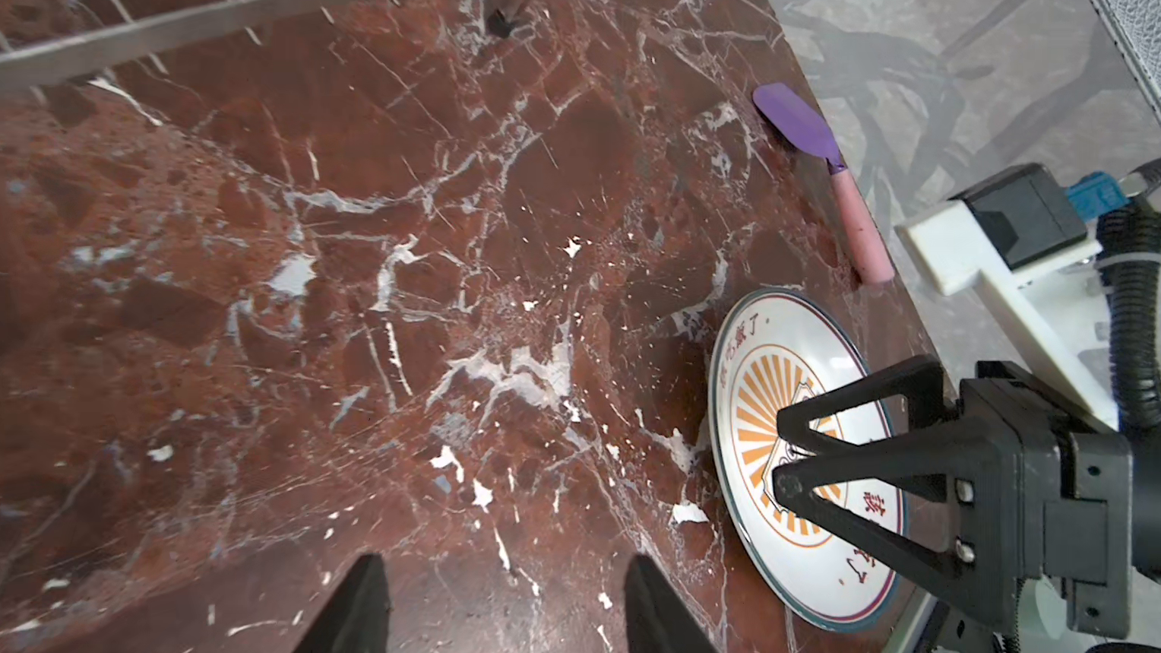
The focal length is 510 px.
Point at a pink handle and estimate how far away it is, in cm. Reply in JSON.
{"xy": [868, 248], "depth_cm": 46.4}
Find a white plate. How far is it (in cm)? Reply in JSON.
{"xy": [786, 356], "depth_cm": 37.5}
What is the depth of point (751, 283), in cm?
39.2
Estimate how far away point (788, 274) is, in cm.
42.2
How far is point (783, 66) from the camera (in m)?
0.530
